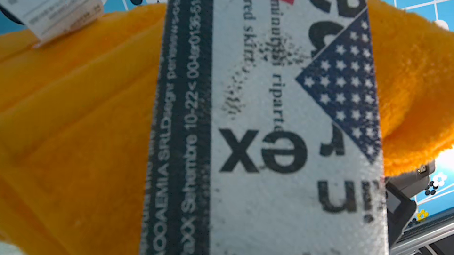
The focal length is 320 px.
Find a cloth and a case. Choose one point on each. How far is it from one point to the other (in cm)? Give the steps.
Cloth: at (48, 125), depth ≈ 10.2 cm
Case: at (263, 154), depth ≈ 7.5 cm
Difference across the image ≈ 6.9 cm
Depth difference = 10.2 − 7.5 = 2.7 cm
Distance = √(difference across the image² + depth difference²) = √(6.9² + 2.7²) = 7.4 cm
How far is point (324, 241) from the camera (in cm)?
7.2
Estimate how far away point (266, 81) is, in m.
0.08
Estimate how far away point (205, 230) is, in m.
0.07
